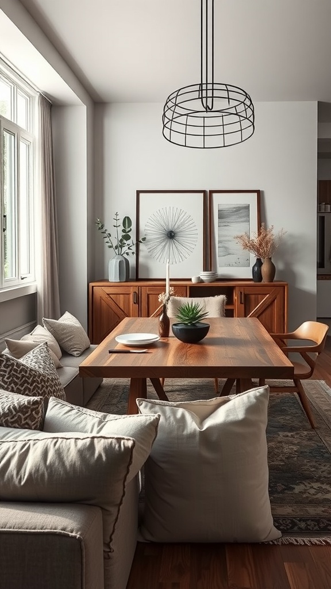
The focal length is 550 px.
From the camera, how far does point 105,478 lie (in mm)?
1471

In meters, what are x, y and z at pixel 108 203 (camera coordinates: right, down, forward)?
(-0.66, -1.06, 6.43)

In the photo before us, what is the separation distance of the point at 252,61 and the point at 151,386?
3.04 m

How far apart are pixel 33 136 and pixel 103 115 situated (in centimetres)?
118

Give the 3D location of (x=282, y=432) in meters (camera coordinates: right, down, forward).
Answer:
(0.76, 0.90, 3.59)

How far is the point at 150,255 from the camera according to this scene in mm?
6414

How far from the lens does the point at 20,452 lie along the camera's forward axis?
152cm

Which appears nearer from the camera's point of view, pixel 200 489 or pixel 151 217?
pixel 200 489

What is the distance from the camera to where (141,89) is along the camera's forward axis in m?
5.83

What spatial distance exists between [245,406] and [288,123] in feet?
16.0

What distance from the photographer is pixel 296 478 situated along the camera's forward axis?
2.86m

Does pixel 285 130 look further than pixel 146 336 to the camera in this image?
Yes

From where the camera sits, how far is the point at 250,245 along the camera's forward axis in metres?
6.16

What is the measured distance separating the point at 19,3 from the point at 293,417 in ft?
11.3

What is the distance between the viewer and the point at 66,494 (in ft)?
4.82

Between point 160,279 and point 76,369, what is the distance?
2639 millimetres

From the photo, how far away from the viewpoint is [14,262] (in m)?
5.05

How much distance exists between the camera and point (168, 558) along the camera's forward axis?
2.08 meters

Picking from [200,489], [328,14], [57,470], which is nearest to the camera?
[57,470]

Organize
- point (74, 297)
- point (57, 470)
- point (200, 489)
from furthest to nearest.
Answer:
1. point (74, 297)
2. point (200, 489)
3. point (57, 470)

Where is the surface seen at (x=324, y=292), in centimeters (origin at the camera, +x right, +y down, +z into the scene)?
(270, -3, 938)

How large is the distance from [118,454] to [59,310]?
4.44 meters

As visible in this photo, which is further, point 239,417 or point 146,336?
point 146,336
